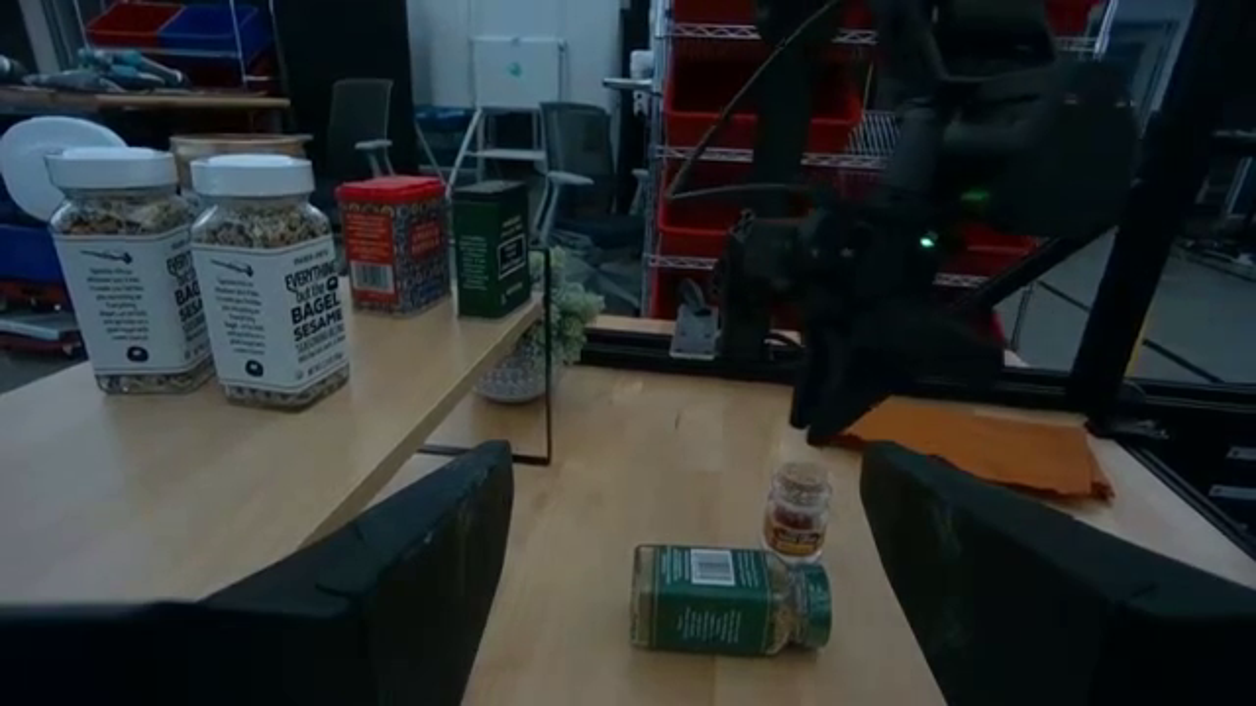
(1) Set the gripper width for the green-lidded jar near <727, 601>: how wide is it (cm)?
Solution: Around 5.4 centimetres
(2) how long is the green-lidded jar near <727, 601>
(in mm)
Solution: Around 106 millimetres
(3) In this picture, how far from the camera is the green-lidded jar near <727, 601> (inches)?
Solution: Around 13.1 inches
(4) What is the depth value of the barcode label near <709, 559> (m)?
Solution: Around 0.356 metres
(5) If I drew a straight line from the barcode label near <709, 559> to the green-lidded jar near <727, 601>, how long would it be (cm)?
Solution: Around 2.8 centimetres
